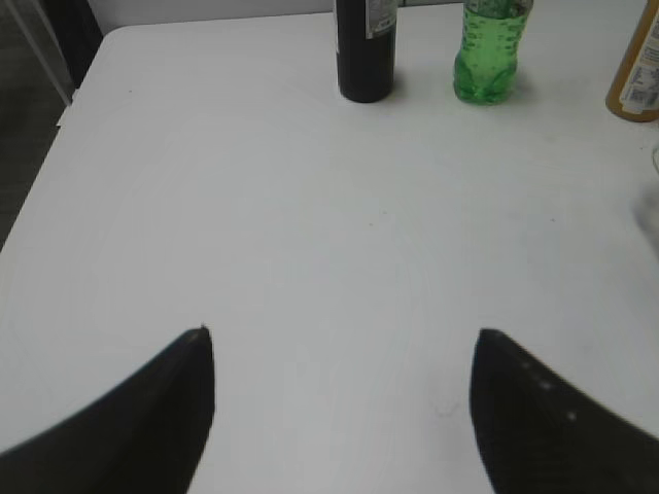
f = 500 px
| the spot at [492, 26] rearward offset from the spot at [28, 468] | 39.1cm |
| distance from camera to the spot at [305, 40] | 62.9cm |
| deeper object, the spot at [29, 386] vs the spot at [330, 15] | the spot at [330, 15] |
| viewer distance to the spot at [485, 192] | 44.4cm |
| depth at the spot at [9, 353] | 37.4cm |
| direct distance the spot at [492, 26]–the spot at [29, 386] | 47.1cm |
